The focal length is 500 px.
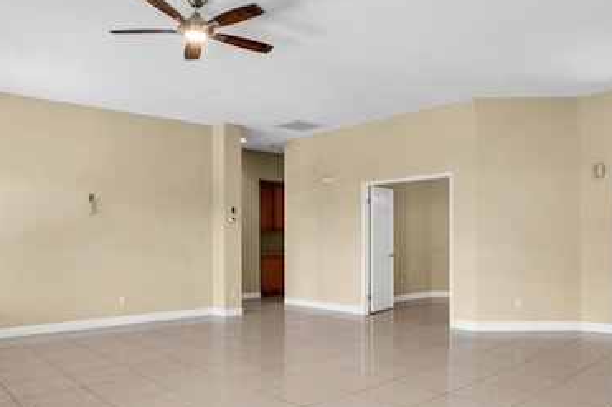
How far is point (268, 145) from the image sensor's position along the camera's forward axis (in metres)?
9.64

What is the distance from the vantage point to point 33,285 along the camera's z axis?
614cm

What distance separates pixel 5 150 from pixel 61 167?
2.09ft

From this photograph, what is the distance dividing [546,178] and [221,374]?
469cm

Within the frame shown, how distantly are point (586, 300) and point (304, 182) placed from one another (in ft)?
15.4

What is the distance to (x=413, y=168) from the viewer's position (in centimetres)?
711

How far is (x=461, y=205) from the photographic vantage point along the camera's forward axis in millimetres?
6511

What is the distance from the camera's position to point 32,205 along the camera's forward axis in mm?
6226

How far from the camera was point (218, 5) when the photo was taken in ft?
13.3

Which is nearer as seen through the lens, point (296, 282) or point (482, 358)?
point (482, 358)

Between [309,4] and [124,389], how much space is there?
3371 millimetres

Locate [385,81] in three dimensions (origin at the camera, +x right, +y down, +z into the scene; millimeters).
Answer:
(910, -1373, 5826)

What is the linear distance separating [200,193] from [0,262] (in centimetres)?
287

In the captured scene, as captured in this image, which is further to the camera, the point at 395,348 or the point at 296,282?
the point at 296,282

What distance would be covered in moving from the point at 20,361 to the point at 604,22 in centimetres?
617

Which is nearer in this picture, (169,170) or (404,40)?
(404,40)

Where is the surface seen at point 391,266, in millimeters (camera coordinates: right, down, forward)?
(1458, 1082, 8310)

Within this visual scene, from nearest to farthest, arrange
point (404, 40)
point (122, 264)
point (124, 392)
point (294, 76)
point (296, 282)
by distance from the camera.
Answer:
1. point (124, 392)
2. point (404, 40)
3. point (294, 76)
4. point (122, 264)
5. point (296, 282)

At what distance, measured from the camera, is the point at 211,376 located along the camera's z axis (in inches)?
167

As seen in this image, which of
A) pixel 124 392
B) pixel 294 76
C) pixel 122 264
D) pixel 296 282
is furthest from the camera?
pixel 296 282

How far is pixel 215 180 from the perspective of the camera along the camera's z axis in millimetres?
7896

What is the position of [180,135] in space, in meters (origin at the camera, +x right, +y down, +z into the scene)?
(-1.89, -0.99, 7.66)

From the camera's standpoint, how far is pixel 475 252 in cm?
632
